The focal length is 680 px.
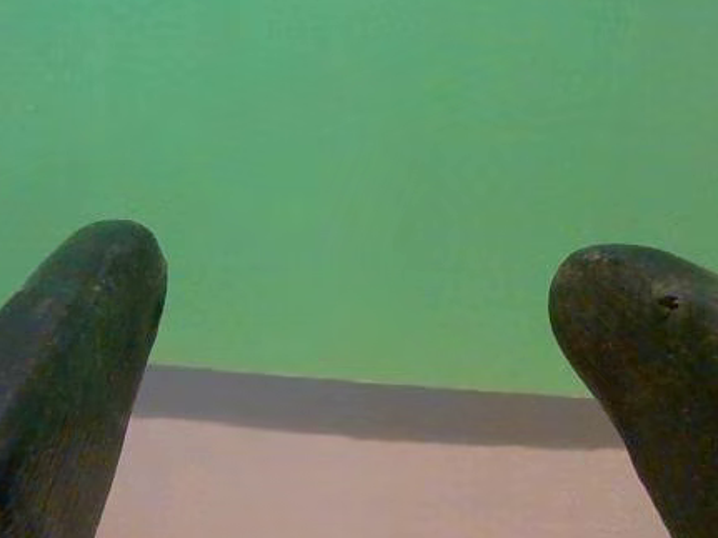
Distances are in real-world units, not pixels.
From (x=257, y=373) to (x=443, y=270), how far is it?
13.1 centimetres

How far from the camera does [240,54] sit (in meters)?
0.307

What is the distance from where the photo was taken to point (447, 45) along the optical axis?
0.298 metres

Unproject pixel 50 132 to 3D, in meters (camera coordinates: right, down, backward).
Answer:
(-0.160, -0.071, -0.337)

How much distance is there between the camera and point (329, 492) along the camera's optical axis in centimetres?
47.3

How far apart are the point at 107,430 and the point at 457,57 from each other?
26.1 centimetres

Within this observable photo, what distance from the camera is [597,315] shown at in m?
0.093

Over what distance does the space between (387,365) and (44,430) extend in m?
0.337

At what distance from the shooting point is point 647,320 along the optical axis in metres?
0.083

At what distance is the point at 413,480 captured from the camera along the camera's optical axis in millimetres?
457

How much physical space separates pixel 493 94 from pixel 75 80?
20.3 cm

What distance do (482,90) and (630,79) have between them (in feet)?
0.210

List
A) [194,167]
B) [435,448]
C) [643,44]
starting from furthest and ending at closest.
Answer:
[435,448] → [194,167] → [643,44]

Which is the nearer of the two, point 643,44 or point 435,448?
point 643,44

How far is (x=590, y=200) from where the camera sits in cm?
33.1

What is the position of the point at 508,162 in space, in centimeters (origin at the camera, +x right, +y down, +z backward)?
(7.1, -5.1, -32.4)

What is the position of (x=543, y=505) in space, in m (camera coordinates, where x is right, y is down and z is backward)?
(0.119, 0.152, -0.456)

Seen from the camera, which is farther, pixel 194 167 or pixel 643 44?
pixel 194 167

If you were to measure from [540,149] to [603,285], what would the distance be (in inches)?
9.54

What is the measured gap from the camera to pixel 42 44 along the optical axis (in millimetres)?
312

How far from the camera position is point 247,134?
12.91 inches

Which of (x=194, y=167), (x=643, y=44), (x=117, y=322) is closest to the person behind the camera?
(x=117, y=322)
